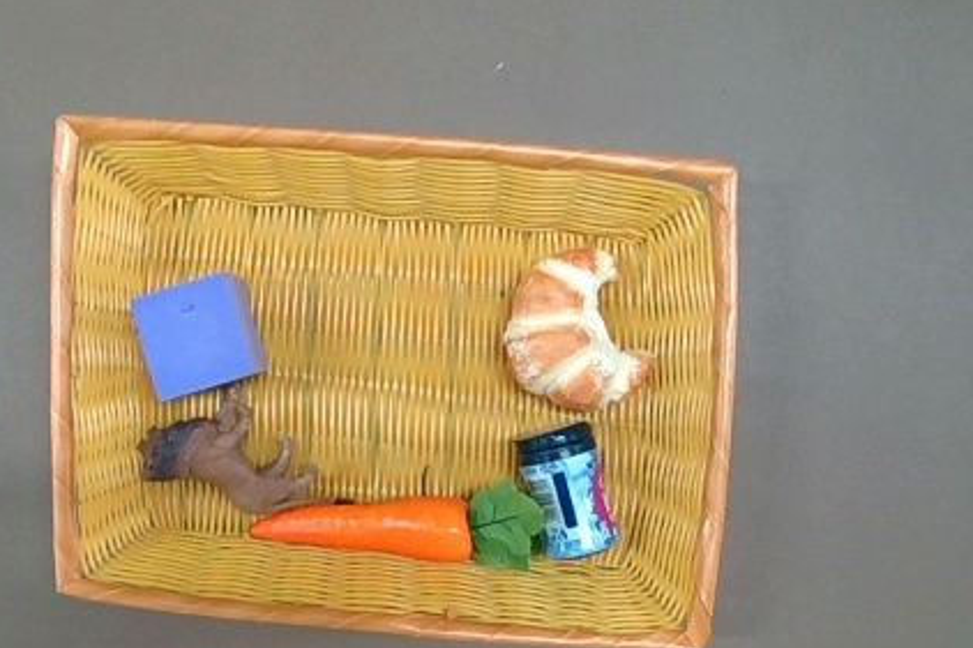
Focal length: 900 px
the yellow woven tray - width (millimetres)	393
